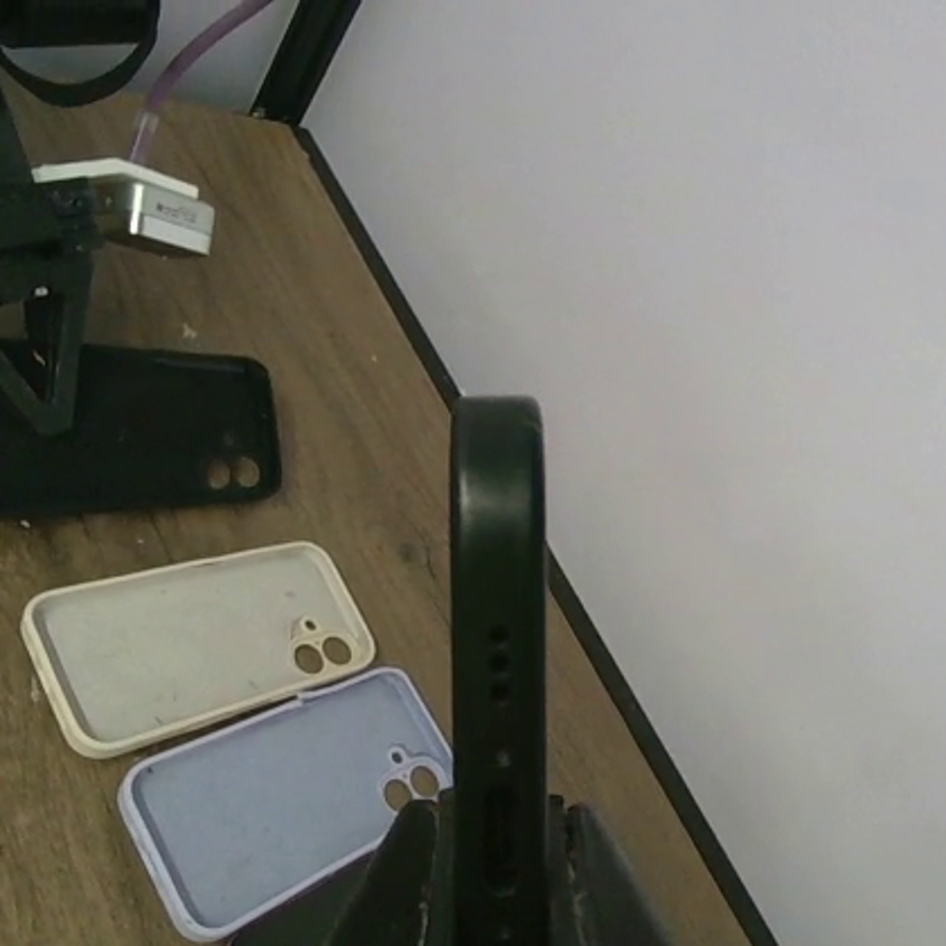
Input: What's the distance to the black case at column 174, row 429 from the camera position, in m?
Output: around 0.439 metres
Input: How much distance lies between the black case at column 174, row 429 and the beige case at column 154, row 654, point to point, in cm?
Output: around 12.0 centimetres
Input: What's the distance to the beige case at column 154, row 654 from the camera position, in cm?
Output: around 38.3 centimetres
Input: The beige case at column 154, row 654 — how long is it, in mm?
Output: around 154 millimetres
